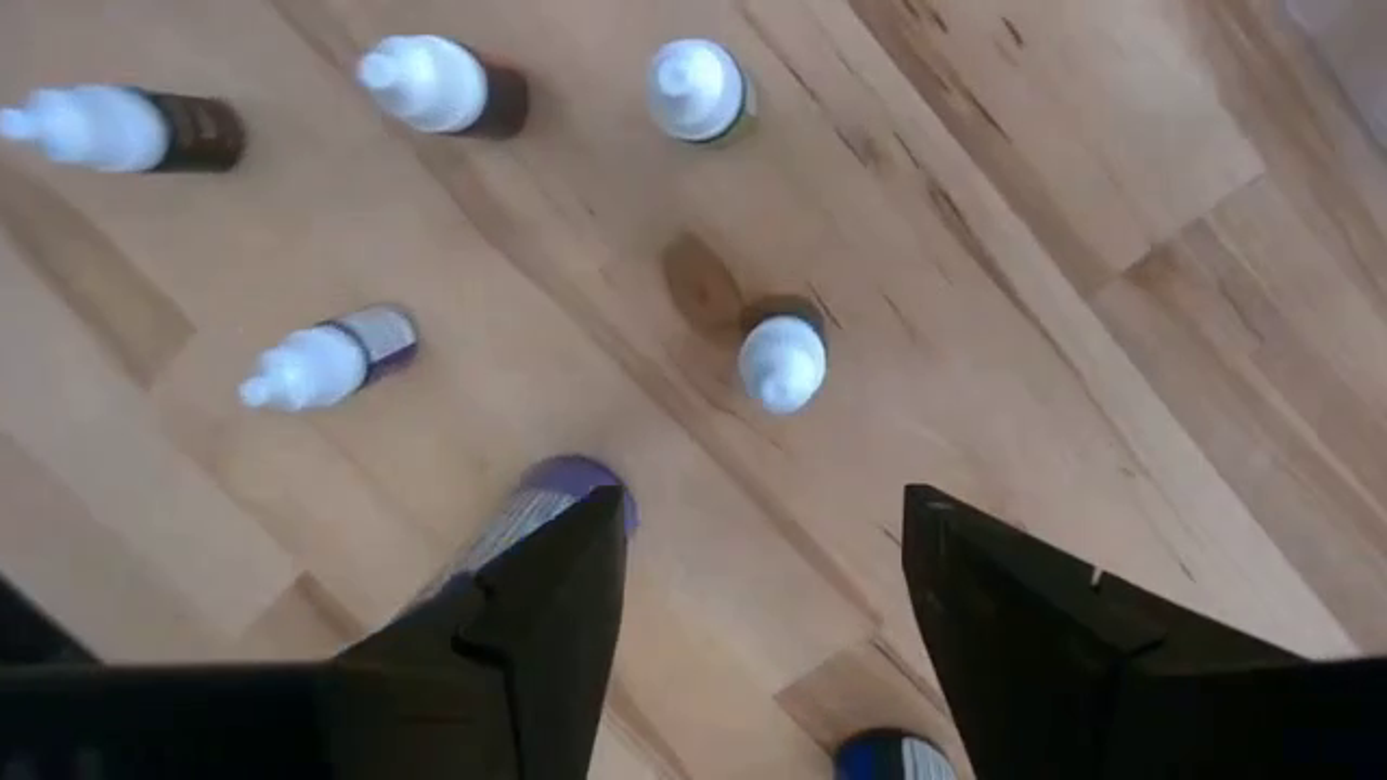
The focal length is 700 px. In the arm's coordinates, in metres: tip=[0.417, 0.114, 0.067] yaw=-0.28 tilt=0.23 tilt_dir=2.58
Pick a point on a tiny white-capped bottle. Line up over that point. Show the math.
Tiny white-capped bottle: pixel (330, 358)
Spot straight below the gripper: (810, 382)
Gap right in the image ~ -0.104 m
Gap up in the image ~ 0.011 m
Image right, in the arm's axes = (cos(yaw), sin(yaw)) = (cos(-0.28), sin(-0.28)) = (0.961, -0.276)
Image up, in the arm's axes = (-sin(yaw), cos(yaw)) = (0.276, 0.961)
Move = gap right * image right + gap up * image up = -0.104 * (0.961, -0.276) + 0.011 * (0.276, 0.961) = (-0.097, 0.039) m
Target = tip + move = (0.417, 0.114) + (-0.097, 0.039) = (0.320, 0.153) m
Distance to move = sqrt((-0.097)**2 + 0.039**2) = 0.105 m
Lined up before the move (within 0.02 m)? 0.105 >= 0.02, so no
